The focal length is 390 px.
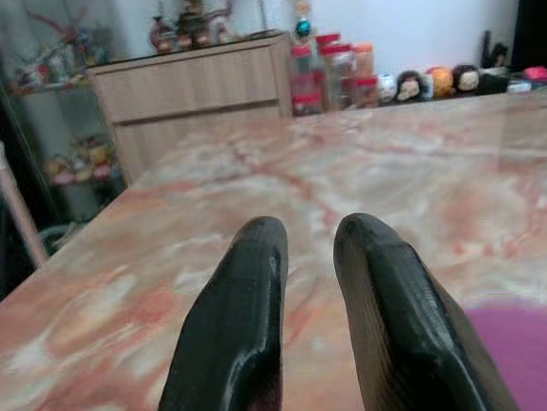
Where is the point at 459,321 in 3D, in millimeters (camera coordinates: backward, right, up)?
(-61, 30, -19)

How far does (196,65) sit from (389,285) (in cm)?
116.0

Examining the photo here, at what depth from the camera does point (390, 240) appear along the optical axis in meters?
0.079

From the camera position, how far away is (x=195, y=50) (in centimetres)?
110.8

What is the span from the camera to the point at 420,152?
21.67 inches

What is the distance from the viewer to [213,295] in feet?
0.224

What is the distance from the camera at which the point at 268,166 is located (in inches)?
23.48

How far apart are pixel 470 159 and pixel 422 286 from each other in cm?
50.1

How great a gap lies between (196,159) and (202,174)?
94mm

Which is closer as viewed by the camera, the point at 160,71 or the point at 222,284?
the point at 222,284

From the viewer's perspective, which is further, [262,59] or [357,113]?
[262,59]

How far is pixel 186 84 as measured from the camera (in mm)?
1149

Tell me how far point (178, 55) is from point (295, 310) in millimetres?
1009

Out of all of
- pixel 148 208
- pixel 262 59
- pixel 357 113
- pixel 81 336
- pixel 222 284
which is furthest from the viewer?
pixel 262 59

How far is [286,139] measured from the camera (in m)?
0.724

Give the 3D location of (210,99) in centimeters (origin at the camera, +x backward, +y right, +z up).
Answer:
(-116.4, -19.0, 31.8)

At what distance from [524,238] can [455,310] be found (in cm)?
32.5

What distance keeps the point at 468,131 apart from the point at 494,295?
414mm

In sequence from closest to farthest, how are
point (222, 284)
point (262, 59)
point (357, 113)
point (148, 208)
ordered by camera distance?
point (222, 284) < point (148, 208) < point (357, 113) < point (262, 59)

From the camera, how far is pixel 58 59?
1487 millimetres

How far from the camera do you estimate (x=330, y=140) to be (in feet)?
2.212

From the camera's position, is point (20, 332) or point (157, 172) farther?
point (157, 172)

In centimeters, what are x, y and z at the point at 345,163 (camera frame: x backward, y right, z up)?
(-55.7, 10.3, 6.0)
